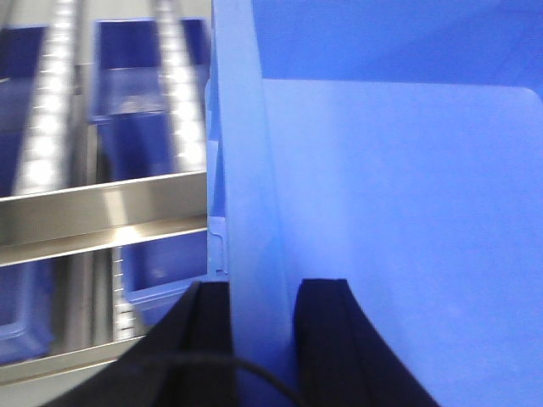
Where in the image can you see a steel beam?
(102, 212)

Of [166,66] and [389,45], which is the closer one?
[389,45]

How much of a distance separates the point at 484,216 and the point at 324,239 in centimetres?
13.7

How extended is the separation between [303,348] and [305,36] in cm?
26.8

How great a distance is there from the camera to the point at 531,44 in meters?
0.37

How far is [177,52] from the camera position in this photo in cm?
56.2

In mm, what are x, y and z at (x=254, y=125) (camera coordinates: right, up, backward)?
(-2, 18, -126)

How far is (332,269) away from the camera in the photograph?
281 millimetres

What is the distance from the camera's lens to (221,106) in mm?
127

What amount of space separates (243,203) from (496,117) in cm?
33.0

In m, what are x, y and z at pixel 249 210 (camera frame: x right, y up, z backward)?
(-0.003, -0.007, -0.114)

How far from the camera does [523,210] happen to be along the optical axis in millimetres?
335

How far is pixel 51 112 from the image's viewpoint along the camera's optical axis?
0.48 metres

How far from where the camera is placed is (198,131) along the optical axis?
461 millimetres

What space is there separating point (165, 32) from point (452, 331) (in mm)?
528

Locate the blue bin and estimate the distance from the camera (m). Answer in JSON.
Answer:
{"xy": [400, 212], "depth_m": 0.315}

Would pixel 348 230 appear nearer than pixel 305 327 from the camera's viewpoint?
No

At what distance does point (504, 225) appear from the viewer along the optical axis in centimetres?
32.3

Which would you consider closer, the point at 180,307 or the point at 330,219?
the point at 180,307
